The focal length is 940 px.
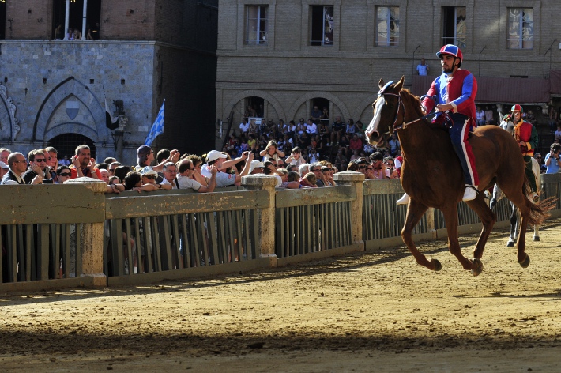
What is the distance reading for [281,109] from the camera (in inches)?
1866

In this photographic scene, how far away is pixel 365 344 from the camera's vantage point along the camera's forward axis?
7.81m

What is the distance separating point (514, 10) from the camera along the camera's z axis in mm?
45844

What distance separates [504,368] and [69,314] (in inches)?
193

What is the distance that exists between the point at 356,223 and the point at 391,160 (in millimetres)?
5872

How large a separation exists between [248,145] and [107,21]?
9.92 metres

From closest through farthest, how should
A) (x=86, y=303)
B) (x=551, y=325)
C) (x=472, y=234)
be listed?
(x=551, y=325)
(x=86, y=303)
(x=472, y=234)

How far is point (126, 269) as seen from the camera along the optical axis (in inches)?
487

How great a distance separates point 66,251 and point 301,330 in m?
4.30

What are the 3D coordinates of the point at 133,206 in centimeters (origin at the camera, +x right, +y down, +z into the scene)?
(-193, 26, 1238)

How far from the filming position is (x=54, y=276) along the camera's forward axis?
11641 mm

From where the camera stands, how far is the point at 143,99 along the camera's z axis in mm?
46625

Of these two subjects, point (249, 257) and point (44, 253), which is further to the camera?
point (249, 257)

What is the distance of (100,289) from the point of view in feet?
38.5

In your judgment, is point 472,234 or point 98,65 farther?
point 98,65

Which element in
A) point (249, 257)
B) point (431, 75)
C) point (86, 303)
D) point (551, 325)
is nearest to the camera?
point (551, 325)

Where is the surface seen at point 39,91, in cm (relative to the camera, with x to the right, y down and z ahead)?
(-1225, -485, 4797)

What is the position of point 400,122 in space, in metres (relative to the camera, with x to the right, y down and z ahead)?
(1.48, -0.78, 11.54)

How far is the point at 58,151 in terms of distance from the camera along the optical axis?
161ft

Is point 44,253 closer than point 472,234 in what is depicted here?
Yes

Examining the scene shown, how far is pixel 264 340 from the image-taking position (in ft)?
26.6

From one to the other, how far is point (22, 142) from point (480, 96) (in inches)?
907

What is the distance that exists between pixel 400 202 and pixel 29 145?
38.5m
